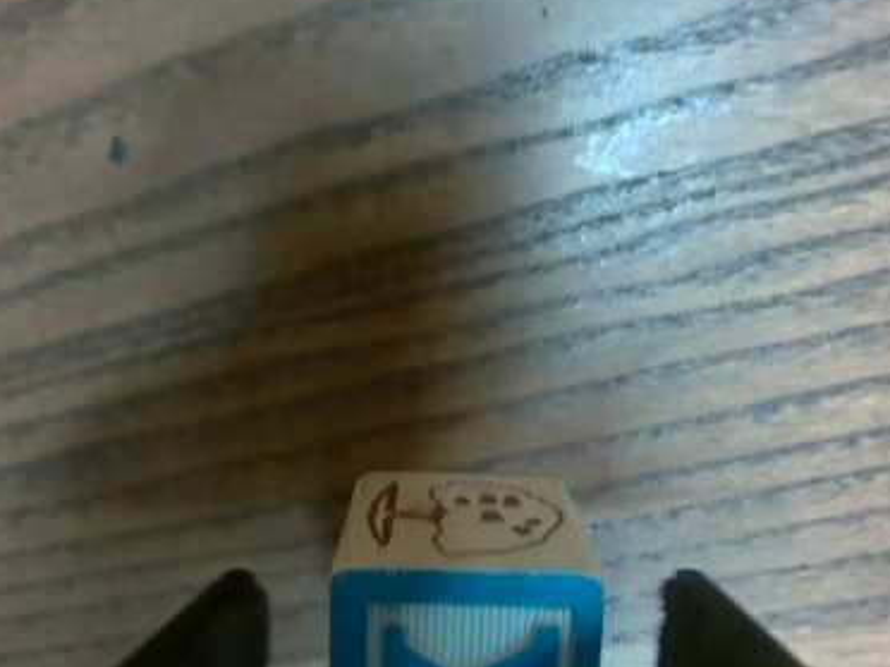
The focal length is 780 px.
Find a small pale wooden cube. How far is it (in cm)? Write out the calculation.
Location: (465, 589)
Endpoints: (333, 620), (599, 620)
Span in the image = 599 - 333 = 266 px
True span ≈ 2.8 cm
Depth = focal length × true span / span in the image = 780 × 2.8 / 266 = 8.2 cm
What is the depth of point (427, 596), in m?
0.082
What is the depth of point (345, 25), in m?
0.102
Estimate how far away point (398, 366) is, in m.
0.110
